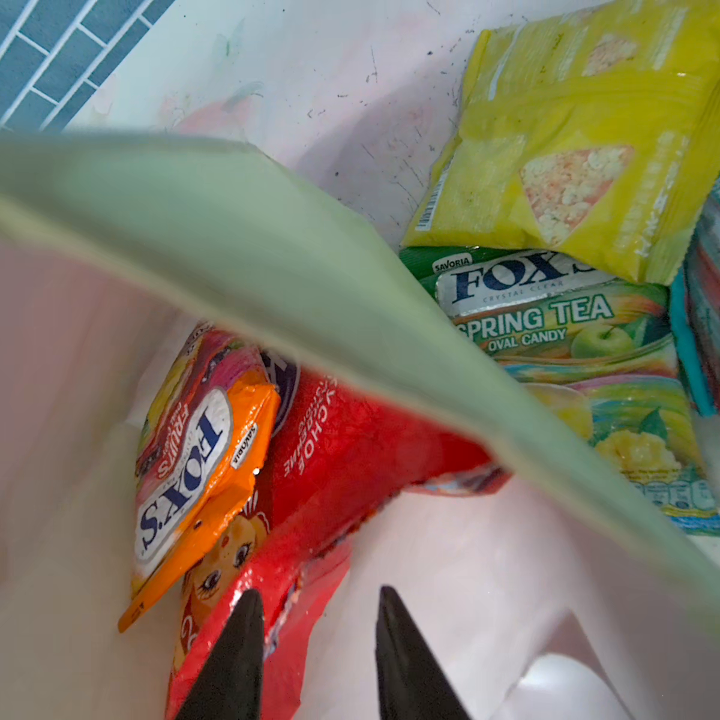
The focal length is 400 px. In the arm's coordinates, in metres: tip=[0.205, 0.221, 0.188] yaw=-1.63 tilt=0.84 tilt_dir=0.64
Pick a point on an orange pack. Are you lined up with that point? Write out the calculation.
Orange pack: at (208, 426)
Spot straight below the gripper: (487, 504)
Gap right in the picture ≈ -0.091 m
Gap up in the picture ≈ 0.043 m
Picture right, in the arm's axes = (cos(yaw), sin(yaw)) = (cos(-1.63), sin(-1.63)) = (-0.059, -0.998)
Picture up, in the arm's axes = (-sin(yaw), cos(yaw)) = (0.998, -0.059)
Move = gap right × picture right + gap up × picture up = -0.091 × (-0.059, -0.998) + 0.043 × (0.998, -0.059) = (0.048, 0.088) m
Target = tip + move = (0.205, 0.221) + (0.048, 0.088) = (0.253, 0.309) m
Distance to move = √(0.048² + 0.088²) = 0.100 m
Lined up (within 0.02 m)? 0.100 ≥ 0.02, so no
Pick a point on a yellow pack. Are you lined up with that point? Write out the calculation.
Yellow pack: at (604, 96)
Spot straight below the gripper: (487, 504)
Gap right in the picture ≈ 0.073 m
Gap up in the picture ≈ 0.179 m
Picture right, in the arm's axes = (cos(yaw), sin(yaw)) = (cos(-1.63), sin(-1.63)) = (-0.059, -0.998)
Picture up, in the arm's axes = (-sin(yaw), cos(yaw)) = (0.998, -0.059)
Move = gap right × picture right + gap up × picture up = 0.073 × (-0.059, -0.998) + 0.179 × (0.998, -0.059) = (0.174, -0.083) m
Target = tip + move = (0.205, 0.221) + (0.174, -0.083) = (0.379, 0.138) m
Distance to move = √(0.174² + (-0.083)²) = 0.193 m
Lined up (within 0.02 m)? 0.193 ≥ 0.02, so no
